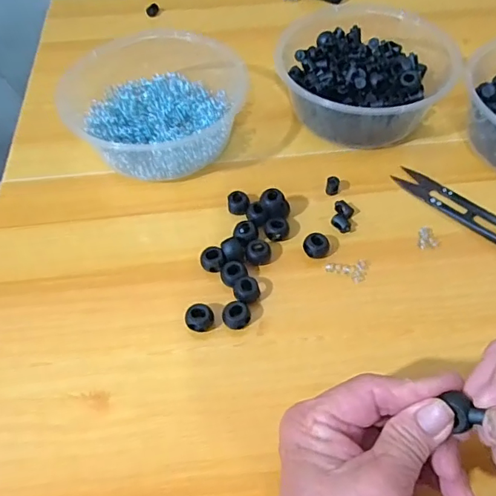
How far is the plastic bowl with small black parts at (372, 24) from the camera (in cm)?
40.3
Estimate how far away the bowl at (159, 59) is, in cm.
38.8
